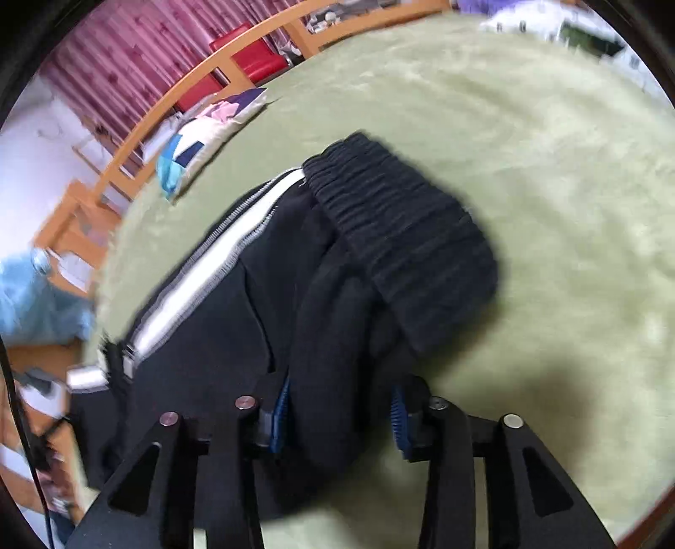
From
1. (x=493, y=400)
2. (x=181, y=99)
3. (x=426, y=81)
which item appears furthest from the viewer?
(x=181, y=99)

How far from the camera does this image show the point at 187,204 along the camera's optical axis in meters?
0.42

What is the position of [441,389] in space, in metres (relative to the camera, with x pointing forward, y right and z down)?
(0.112, 0.047, 0.049)

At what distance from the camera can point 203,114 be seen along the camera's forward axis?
1.557 feet

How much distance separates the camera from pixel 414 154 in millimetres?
199

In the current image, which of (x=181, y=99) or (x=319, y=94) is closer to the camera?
(x=319, y=94)

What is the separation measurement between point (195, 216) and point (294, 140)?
0.20 m

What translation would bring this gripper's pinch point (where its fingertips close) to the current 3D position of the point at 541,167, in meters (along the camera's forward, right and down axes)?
(0.006, 0.146, -0.125)

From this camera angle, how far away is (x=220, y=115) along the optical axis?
1.524ft

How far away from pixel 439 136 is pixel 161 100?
1008 millimetres

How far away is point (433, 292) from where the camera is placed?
99 millimetres

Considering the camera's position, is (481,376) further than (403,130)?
No

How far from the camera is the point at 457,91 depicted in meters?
0.22

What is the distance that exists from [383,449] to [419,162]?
20.3cm

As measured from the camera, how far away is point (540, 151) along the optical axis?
0.462 ft

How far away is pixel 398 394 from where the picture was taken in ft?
0.28

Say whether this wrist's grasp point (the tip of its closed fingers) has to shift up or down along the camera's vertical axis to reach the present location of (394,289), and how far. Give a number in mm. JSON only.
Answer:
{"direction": "up", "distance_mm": 36}

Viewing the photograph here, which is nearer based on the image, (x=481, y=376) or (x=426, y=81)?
(x=481, y=376)

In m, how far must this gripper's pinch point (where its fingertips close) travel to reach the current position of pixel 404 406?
0.06

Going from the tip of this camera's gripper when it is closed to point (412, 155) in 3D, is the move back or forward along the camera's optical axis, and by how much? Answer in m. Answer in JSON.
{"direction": "forward", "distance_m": 0.069}

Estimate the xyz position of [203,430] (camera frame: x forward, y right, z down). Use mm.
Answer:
(66, -45, 46)

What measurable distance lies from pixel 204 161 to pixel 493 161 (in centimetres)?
56.4

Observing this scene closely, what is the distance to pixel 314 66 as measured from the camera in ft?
1.88

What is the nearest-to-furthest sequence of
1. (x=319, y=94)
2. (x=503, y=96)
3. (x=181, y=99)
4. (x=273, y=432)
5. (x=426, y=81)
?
(x=273, y=432)
(x=503, y=96)
(x=426, y=81)
(x=319, y=94)
(x=181, y=99)

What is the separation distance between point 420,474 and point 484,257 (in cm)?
10.4

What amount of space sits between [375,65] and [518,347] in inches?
22.00

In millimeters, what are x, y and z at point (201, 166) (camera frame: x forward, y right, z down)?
(476, -318, -272)
